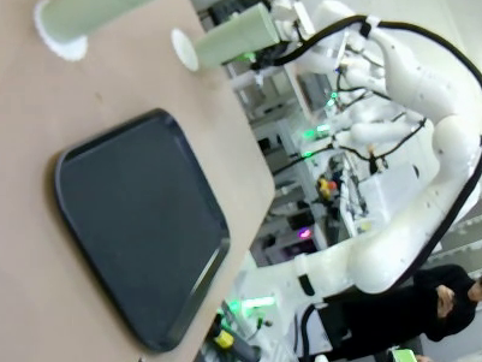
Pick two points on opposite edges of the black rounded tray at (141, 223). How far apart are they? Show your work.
Real size ≈ 26.6 cm
Edge pixels: (102, 133), (194, 317)
Size in pixels = √((194 − 102)² + (317 − 133)²) = 206 px
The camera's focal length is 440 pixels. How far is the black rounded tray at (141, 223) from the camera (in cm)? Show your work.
Distance = focal length × real size ÷ size in pixels = 440 × 26.6 ÷ 206 = 56.8 cm
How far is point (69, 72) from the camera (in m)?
0.505
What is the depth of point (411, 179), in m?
2.464
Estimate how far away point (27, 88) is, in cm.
43.0
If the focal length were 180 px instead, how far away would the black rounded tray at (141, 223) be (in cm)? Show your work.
Distance = focal length × real size ÷ size in pixels = 180 × 26.6 ÷ 206 = 23.2 cm
